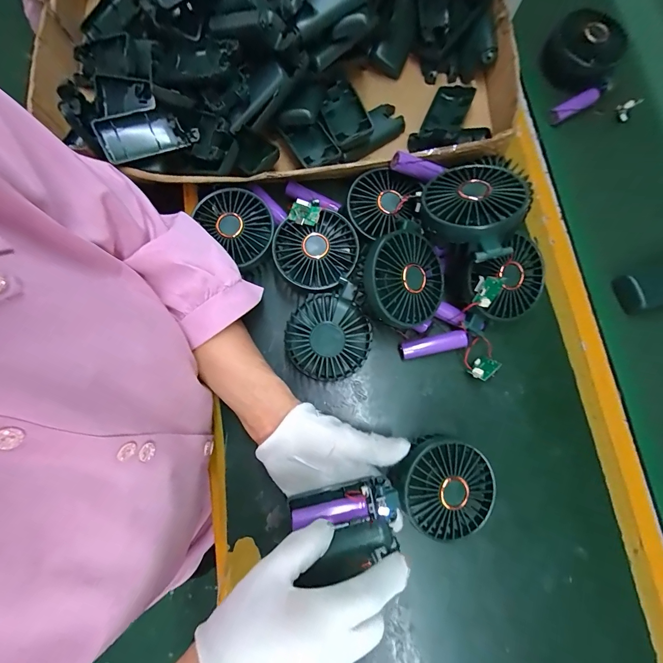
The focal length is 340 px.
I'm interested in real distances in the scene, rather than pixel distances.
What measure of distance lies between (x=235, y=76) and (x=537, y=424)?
18.51 inches

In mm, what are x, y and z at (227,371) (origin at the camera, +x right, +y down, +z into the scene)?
(-96, 37, 313)

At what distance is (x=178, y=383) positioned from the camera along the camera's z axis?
0.273 m

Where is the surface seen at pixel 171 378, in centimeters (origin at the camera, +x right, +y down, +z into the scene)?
(-12.6, 3.7, 26.7)

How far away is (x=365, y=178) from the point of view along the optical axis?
357mm

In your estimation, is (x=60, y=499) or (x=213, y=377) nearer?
(x=60, y=499)

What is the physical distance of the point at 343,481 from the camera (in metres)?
0.306

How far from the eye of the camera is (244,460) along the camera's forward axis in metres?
0.344

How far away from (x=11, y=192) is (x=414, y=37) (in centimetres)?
43.9

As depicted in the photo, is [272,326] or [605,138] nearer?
[272,326]

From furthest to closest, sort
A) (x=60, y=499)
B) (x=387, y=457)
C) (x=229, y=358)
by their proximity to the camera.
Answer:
(x=229, y=358), (x=387, y=457), (x=60, y=499)

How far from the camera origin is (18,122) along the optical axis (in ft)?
0.665

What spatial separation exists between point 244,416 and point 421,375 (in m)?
0.187

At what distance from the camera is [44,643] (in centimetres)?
17.9

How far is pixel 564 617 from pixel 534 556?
0.192 feet

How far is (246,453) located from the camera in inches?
13.55

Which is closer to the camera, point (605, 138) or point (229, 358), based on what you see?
point (229, 358)

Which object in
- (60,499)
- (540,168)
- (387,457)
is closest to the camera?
(60,499)

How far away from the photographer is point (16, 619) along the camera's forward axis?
0.173m

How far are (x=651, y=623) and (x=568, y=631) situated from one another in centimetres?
7.9

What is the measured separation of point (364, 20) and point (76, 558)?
50.5 centimetres

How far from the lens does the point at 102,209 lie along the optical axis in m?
0.247

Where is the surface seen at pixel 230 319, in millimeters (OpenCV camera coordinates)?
(-92, -11, 311)
